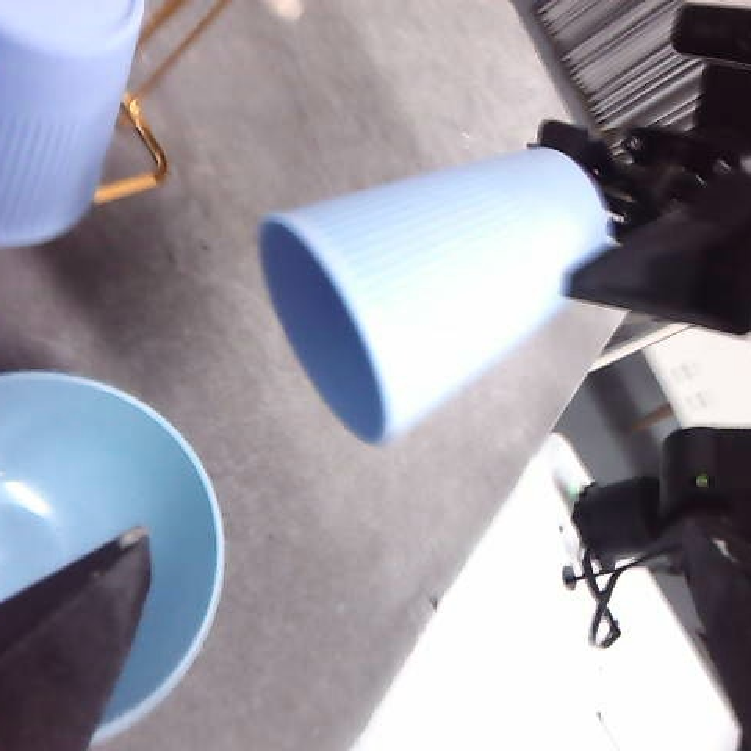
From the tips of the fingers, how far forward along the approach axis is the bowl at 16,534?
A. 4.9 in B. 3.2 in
A.
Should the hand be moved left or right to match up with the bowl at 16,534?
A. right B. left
B.
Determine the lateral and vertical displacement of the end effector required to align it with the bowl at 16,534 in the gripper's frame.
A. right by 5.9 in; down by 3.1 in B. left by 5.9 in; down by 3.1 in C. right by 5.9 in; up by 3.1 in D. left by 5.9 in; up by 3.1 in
B.
